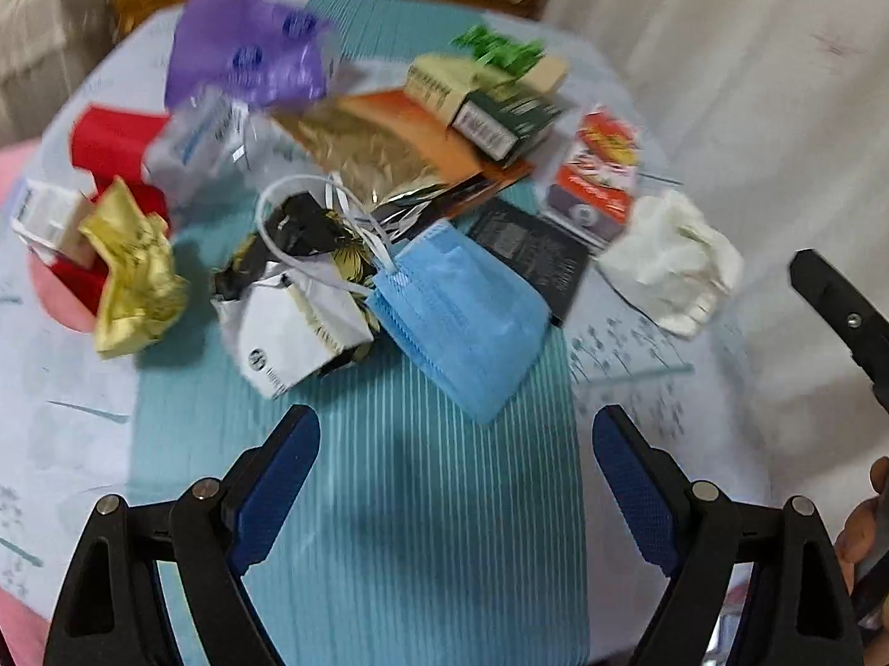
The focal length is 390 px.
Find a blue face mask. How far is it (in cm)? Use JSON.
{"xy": [460, 316], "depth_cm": 16.1}
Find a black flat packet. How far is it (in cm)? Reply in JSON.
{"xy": [535, 254], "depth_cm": 21.4}
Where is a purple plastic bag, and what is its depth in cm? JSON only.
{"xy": [247, 50], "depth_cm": 21.2}
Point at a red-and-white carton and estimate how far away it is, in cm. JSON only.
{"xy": [598, 166], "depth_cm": 22.2}
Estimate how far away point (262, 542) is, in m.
0.066
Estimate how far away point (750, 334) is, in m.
0.292
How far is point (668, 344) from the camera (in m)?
0.221
